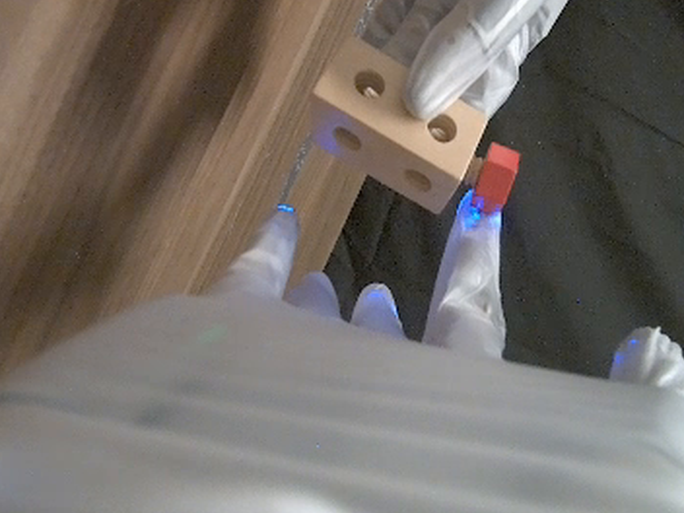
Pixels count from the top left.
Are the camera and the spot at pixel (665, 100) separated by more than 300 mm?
yes

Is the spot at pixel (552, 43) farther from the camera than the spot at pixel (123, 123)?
yes

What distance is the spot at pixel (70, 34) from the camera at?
Approximately 190 mm.

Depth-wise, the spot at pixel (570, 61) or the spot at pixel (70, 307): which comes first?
Closer: the spot at pixel (70, 307)

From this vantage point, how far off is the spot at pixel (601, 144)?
It's 618 mm away.

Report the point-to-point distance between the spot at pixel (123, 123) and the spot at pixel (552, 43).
About 650 mm, straight-line.

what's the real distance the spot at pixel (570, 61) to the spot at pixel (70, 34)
It comes to 674 mm.

